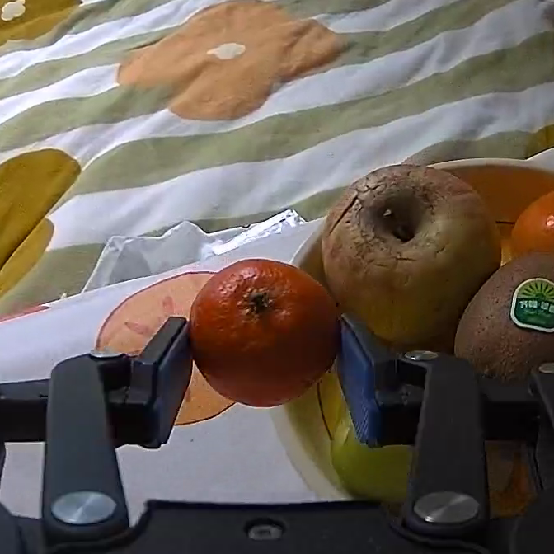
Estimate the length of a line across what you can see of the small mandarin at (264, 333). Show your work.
Physical size ≈ 3.6 cm
Opposite edges: (264, 259), (264, 407)
Size in the image = 407 - 259 = 148 px
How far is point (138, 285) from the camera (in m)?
0.31
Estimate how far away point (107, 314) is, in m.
0.30
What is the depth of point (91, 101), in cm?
76.3
